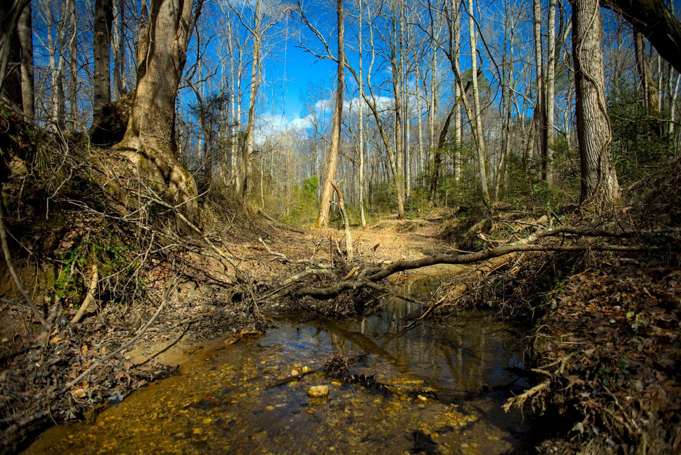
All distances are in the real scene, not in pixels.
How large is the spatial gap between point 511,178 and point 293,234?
9665 mm

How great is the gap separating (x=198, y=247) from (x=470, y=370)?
4.78 metres

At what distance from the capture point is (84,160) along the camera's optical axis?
15.9 ft

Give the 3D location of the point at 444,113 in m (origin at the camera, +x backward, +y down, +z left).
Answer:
(-38.56, -13.98, -12.77)

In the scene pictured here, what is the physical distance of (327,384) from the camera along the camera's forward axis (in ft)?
11.7

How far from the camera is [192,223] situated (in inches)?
264

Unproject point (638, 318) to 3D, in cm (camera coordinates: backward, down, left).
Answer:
(-281, 81, -266)

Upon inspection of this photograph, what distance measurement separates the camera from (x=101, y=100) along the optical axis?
28.3ft

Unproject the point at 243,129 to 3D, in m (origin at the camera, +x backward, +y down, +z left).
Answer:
(-18.48, -5.74, 5.68)

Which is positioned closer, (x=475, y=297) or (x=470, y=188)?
(x=475, y=297)

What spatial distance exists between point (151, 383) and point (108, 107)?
694 centimetres

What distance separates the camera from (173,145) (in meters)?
7.57

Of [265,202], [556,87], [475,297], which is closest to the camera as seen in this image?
[475,297]

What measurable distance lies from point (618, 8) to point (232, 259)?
28.0ft

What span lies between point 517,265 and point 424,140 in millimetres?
30838

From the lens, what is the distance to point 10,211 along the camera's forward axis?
146 inches

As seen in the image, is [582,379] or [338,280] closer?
[582,379]

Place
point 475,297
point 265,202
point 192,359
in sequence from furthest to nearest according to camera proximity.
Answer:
1. point 265,202
2. point 475,297
3. point 192,359

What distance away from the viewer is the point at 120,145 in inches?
259

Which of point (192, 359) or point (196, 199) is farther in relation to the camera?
point (196, 199)

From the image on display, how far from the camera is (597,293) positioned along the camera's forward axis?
143 inches

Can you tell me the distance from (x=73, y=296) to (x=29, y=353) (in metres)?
1.18

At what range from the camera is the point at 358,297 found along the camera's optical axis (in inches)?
233
